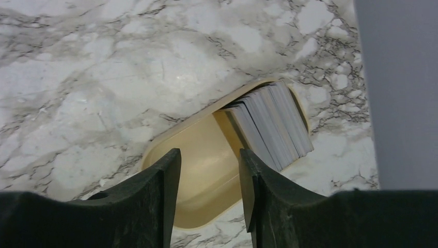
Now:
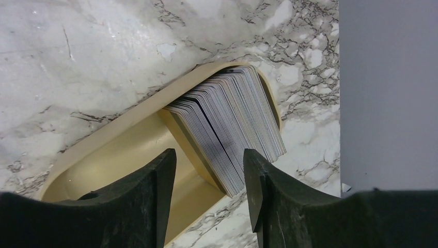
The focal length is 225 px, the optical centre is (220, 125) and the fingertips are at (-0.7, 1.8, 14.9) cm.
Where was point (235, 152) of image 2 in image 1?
[271, 143]
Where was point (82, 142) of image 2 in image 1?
[163, 135]
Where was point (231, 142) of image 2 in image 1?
[268, 135]
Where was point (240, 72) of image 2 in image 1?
[274, 84]
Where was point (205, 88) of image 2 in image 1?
[249, 95]
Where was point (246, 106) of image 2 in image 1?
[278, 108]
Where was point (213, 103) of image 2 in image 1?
[254, 104]
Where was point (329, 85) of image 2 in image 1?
[357, 104]
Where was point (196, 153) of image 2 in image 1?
[242, 145]
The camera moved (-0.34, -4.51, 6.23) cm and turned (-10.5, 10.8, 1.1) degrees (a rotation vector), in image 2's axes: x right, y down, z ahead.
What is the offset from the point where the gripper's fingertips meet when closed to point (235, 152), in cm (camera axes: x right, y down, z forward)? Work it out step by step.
Match in image 1: (271, 143)
Lens distortion: small
Without the rotation = (271, 143) rotated by (10.5, -10.8, -1.1) degrees = (228, 101)
Parallax in y = 101 − 152 = -51 px
Pixels from centre = 101 − 125 = -24 px
Depth = (focal length × move down − pixels from centre × move ahead) ÷ parallax = (225 × (-4.51) − (-24) × 6.23) ÷ (-51) = (-1014.75 − (-149.52)) ÷ (-51) = -865.23 ÷ (-51) = 17.0 cm
Right of the camera = (x − centre x) × depth ÷ focal length = (235 − 220) × 17.0 ÷ 225 = 1.1 cm
Down from the camera = (y − centre y) × depth ÷ focal length = (152 − 125) × 17.0 ÷ 225 = 2.0 cm
Offset = (right, down, depth) − fingertips = (1.1, 2.0, 17.0) − (-0.7, 1.8, 14.9) = (1.8, 0.2, 2.1) cm
If I closed now, would that point be between the fingertips? maybe
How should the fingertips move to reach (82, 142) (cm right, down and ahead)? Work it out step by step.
Match in image 1: (163, 135)
Lens distortion: small
Without the rotation = (163, 135) rotated by (10.5, -10.8, -1.1) degrees = (114, 94)
Parallax in y = 94 − 142 = -48 px
Pixels from centre = 94 − 125 = -31 px
Depth = (focal length × move down − pixels from centre × move ahead) ÷ parallax = (225 × (-4.51) − (-31) × 6.23) ÷ (-48) = (-1014.75 − (-193.13)) ÷ (-48) = -821.62 ÷ (-48) = 17.1 cm
Right of the camera = (x − centre x) × depth ÷ focal length = (82 − 220) × 17.1 ÷ 225 = -10.5 cm
Down from the camera = (y − centre y) × depth ÷ focal length = (142 − 125) × 17.1 ÷ 225 = 1.3 cm
Offset = (right, down, depth) − fingertips = (-10.5, 1.3, 17.1) − (-0.7, 1.8, 14.9) = (-9.8, -0.5, 2.2) cm
If I closed now, would that point be between the fingertips? no
